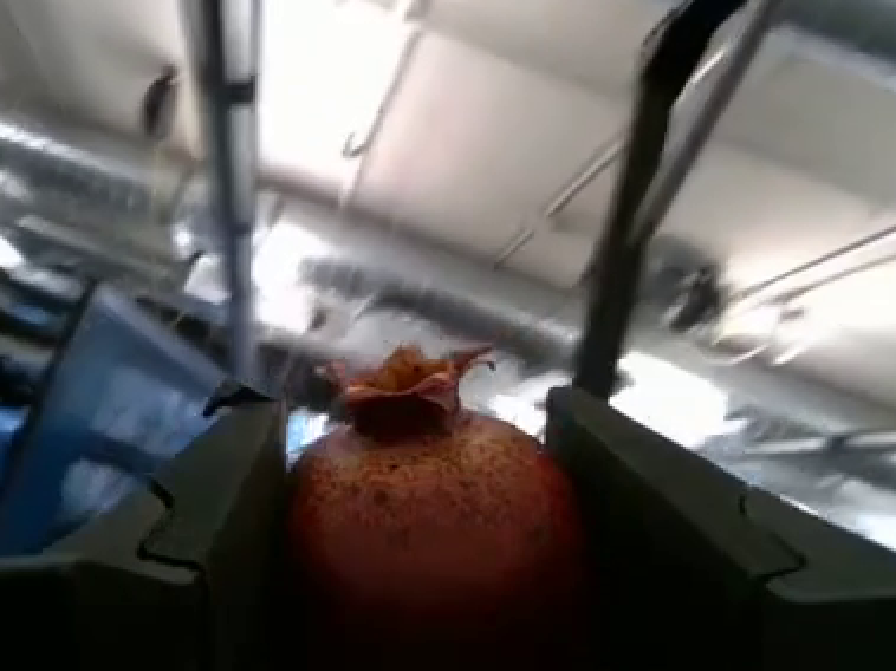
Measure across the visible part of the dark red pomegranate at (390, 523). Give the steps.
True size: about 3.3 cm
Opposite edges: (287, 523), (580, 523)
Size in pixels = 580 - 287 = 293 px
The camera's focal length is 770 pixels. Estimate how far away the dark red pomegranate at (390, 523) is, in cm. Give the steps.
Depth = focal length * true size / size in pixels = 770 * 3.3 / 293 = 8.7 cm
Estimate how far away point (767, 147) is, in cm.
271.0
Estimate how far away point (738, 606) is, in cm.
6.3
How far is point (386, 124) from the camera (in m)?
3.320
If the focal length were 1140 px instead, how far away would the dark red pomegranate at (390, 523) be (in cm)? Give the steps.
Depth = focal length * true size / size in pixels = 1140 * 3.3 / 293 = 12.8 cm
